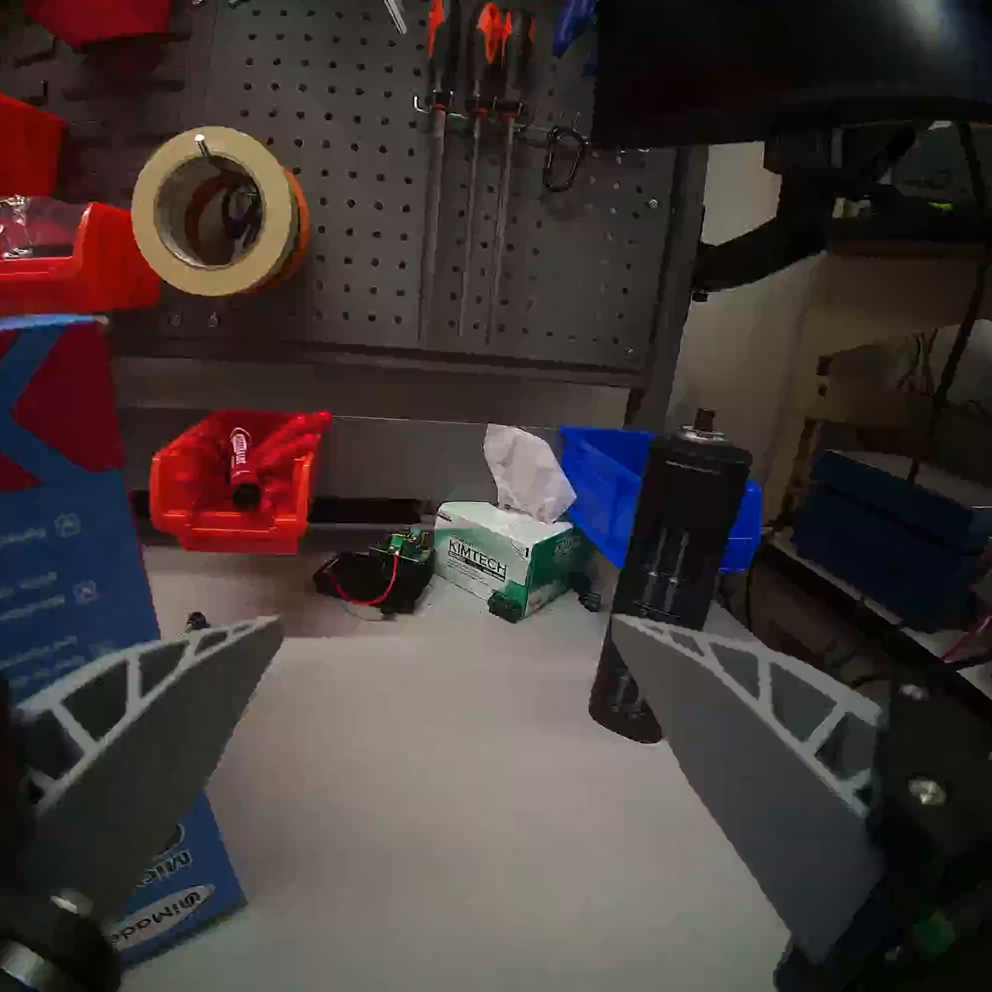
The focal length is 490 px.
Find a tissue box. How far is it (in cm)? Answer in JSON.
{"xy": [498, 552], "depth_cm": 44.4}
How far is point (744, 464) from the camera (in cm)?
25.1
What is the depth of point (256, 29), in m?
0.357
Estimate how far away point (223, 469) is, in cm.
36.2
